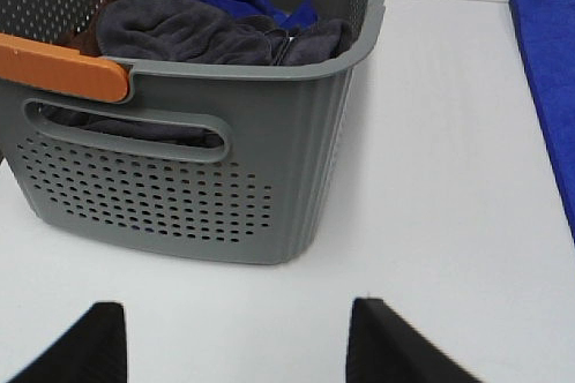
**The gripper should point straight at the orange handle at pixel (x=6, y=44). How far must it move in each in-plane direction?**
11.1 centimeters left and 4.0 centimeters up in the end effector's frame.

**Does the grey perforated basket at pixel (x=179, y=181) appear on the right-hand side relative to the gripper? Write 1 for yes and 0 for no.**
0

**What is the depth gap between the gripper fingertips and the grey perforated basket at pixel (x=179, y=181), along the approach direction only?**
22.9 centimeters along the approach axis.

